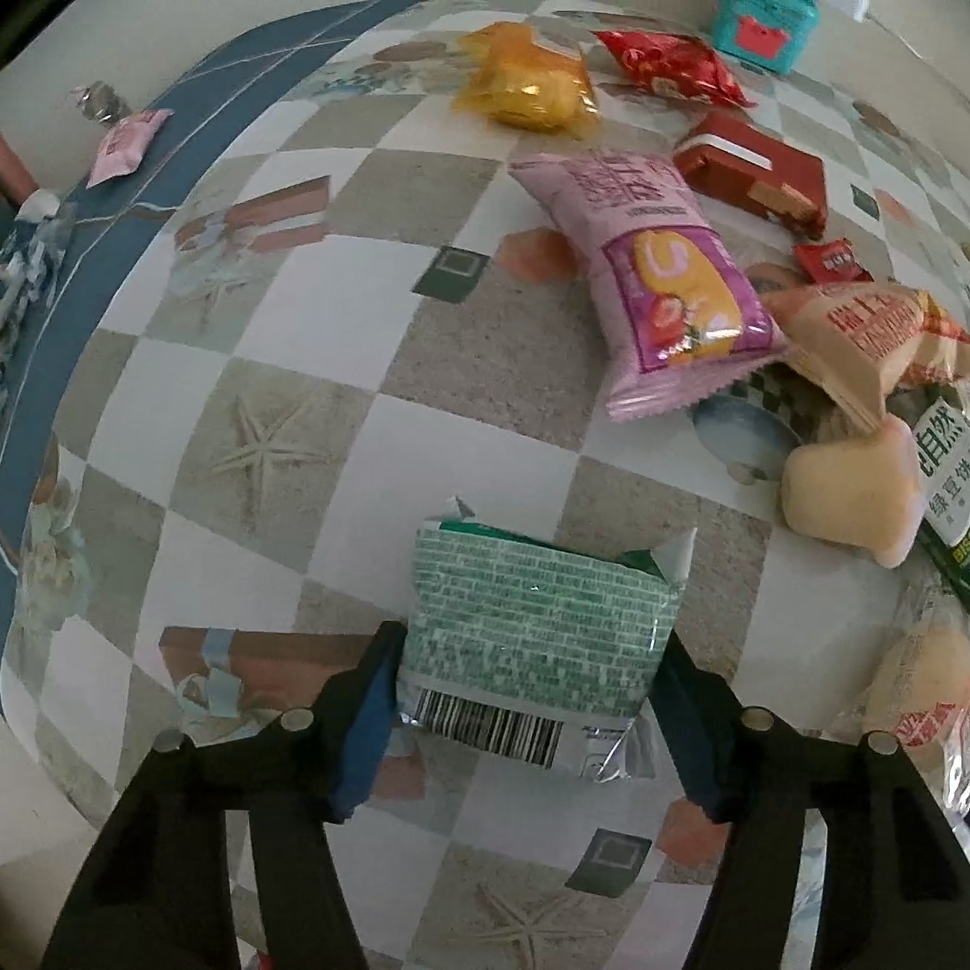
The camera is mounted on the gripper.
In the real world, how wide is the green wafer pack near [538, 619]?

5.6cm

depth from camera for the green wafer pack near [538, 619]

9.6cm

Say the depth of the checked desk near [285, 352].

13.7cm

